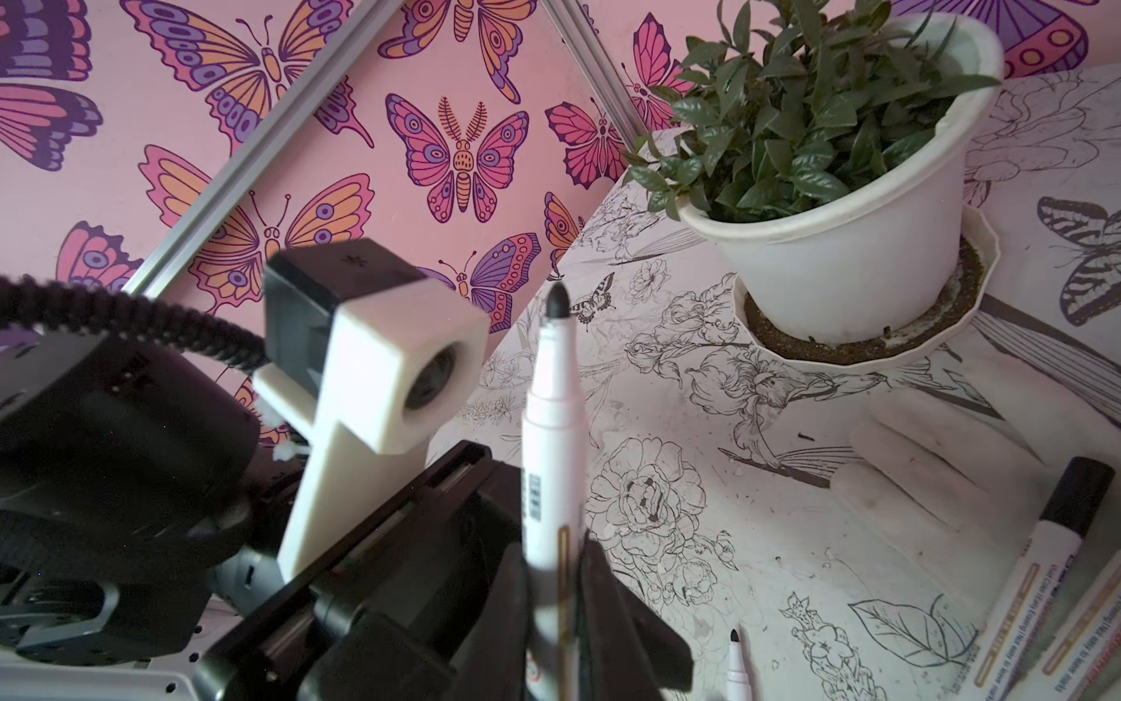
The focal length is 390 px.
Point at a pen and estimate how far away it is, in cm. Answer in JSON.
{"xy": [554, 419], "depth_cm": 7.3}
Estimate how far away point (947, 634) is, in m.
0.20
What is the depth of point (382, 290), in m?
0.09
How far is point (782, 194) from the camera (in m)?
0.22
